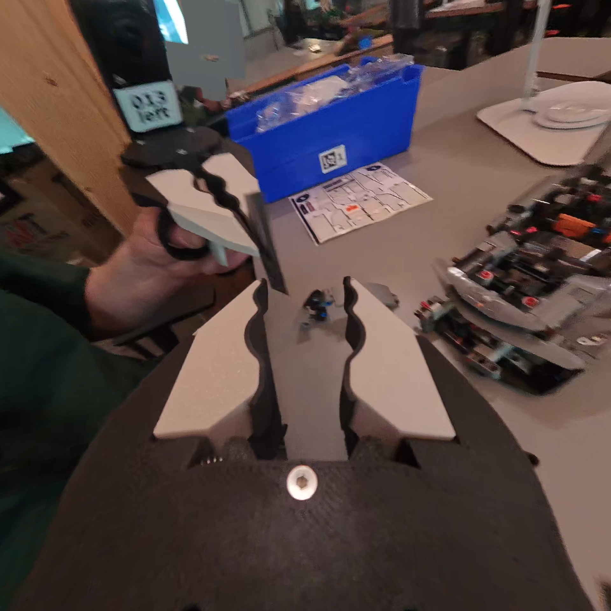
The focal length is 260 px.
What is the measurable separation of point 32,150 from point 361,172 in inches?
128.36

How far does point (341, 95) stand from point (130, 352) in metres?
0.871

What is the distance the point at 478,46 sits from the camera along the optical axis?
7.917 ft

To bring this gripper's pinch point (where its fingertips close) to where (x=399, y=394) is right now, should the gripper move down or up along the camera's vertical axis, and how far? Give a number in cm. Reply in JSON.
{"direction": "down", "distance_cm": 4.0}

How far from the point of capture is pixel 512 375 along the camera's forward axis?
176 mm

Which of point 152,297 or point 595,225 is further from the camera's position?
point 152,297

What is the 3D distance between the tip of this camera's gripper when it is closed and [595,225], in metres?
0.236

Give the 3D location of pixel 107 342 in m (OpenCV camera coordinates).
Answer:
(-0.419, 0.079, 0.543)

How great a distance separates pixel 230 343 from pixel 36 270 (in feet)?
1.139

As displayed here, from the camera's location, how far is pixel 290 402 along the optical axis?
21.2 centimetres

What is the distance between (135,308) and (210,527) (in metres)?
0.354

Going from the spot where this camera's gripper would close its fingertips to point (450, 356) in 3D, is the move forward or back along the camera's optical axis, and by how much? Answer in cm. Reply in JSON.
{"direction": "forward", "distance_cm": 4.8}

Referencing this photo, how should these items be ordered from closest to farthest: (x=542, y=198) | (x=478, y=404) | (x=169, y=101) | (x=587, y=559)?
(x=478, y=404), (x=587, y=559), (x=169, y=101), (x=542, y=198)

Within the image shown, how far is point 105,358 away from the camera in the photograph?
30.1cm

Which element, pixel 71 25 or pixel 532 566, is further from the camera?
pixel 71 25

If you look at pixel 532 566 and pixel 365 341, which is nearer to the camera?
pixel 532 566

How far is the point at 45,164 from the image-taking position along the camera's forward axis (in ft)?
7.042

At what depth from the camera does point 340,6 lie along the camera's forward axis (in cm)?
459.0

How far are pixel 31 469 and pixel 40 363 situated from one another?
3.50 inches

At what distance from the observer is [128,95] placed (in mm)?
179

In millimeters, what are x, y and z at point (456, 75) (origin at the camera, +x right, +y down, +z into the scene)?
(344, -523, 583)

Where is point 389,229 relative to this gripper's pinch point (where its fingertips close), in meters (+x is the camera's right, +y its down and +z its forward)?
(0.103, -0.079, 0.162)

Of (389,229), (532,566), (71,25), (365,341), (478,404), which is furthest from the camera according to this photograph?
(71,25)

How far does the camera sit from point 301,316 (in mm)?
266

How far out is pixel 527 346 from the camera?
157 mm

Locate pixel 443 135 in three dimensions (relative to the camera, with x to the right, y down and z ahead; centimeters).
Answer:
(23.0, -28.4, 42.8)

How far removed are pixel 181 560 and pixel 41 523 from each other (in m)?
0.249
